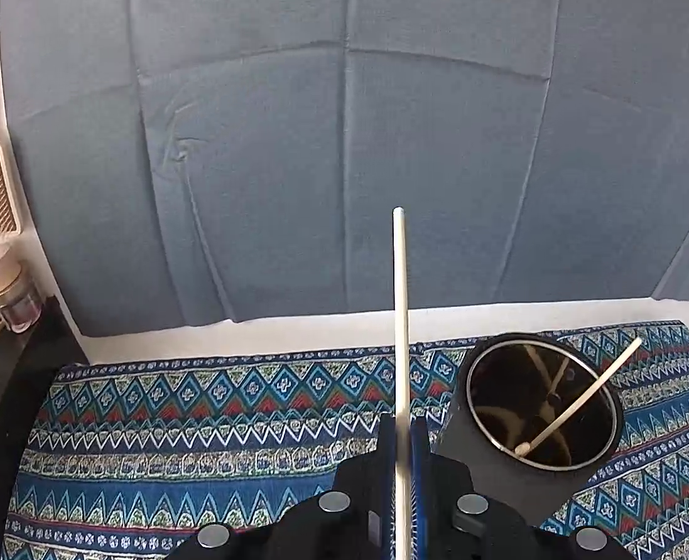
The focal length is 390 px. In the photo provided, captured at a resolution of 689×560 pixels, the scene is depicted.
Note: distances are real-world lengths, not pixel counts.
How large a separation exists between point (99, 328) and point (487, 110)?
1.775ft

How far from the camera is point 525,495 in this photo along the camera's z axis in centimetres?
16.8

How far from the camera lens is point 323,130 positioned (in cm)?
34.7

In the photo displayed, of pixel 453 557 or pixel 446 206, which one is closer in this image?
pixel 453 557

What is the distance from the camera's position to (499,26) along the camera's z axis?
0.291 metres

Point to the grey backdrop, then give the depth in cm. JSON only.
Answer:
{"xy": [338, 143], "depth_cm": 35.6}

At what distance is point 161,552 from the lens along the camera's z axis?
241 mm

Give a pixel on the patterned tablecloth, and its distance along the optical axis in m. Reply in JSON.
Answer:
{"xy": [181, 425], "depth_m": 0.353}

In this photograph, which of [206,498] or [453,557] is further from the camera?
[206,498]

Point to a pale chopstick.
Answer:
(399, 331)

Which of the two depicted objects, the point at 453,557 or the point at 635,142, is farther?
the point at 635,142

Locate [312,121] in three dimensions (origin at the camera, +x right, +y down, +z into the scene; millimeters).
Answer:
(-33, -148, 341)

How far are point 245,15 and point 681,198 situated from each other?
1.977ft

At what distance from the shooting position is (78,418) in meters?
0.349

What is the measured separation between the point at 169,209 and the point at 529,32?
15.87 inches

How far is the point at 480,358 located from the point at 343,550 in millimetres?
178

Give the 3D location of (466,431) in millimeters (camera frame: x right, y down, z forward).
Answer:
(63, 78, 182)

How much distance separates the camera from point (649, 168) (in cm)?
37.8

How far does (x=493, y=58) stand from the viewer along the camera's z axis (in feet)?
1.019

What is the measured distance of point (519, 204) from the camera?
40.6 centimetres
